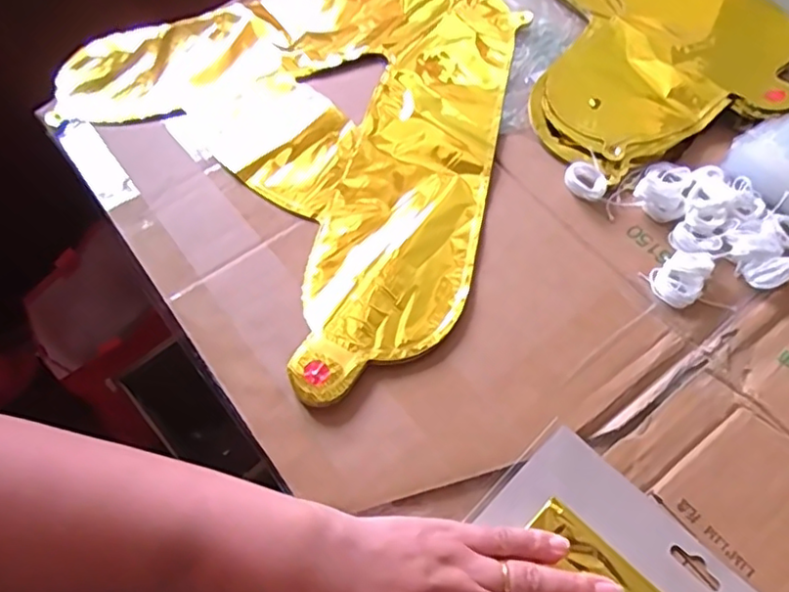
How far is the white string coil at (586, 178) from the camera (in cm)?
45.3
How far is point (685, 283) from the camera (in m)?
0.403
